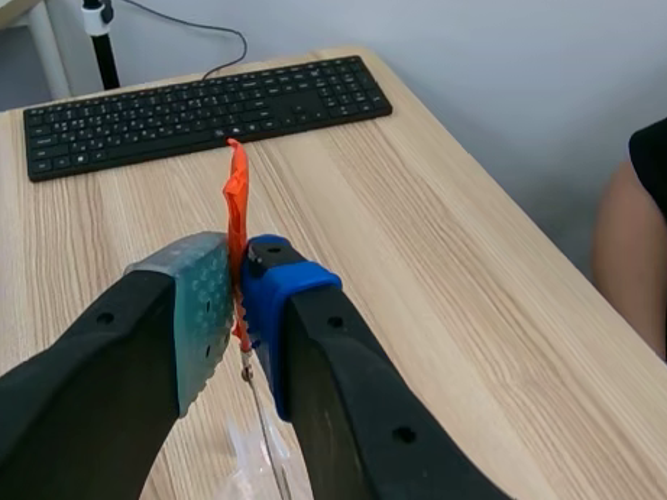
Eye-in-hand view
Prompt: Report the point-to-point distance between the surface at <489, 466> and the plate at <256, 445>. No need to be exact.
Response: roughly 170 mm

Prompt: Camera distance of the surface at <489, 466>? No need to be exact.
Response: roughly 419 mm

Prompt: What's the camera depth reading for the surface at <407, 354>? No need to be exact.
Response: roughly 475 mm

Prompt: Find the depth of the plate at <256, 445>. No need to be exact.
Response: roughly 413 mm

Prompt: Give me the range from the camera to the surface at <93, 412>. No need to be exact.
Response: roughly 75 mm

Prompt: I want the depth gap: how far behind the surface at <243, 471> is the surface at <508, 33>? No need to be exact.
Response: roughly 331 mm

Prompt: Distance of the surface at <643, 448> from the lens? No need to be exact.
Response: roughly 437 mm

